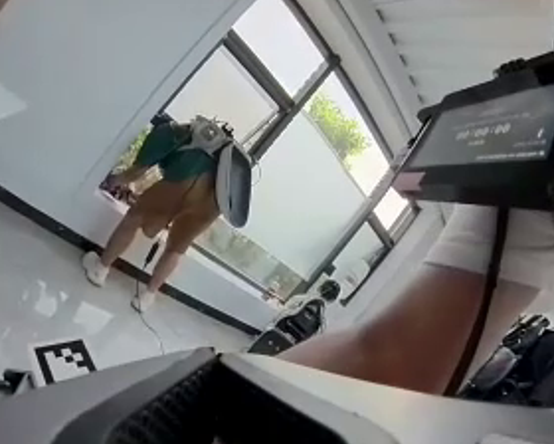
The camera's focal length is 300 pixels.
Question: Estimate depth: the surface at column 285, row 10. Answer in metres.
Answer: 2.3m

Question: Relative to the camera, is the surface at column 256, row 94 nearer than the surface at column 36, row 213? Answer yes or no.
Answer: No

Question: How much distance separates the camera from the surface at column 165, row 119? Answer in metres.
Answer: 2.1m

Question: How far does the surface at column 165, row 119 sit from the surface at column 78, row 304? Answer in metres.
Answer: 1.5m

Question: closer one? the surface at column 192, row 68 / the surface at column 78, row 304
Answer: The surface at column 78, row 304

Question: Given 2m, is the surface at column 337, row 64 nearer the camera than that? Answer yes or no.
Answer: No

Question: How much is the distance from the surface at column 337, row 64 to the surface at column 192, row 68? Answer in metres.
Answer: 1.6m

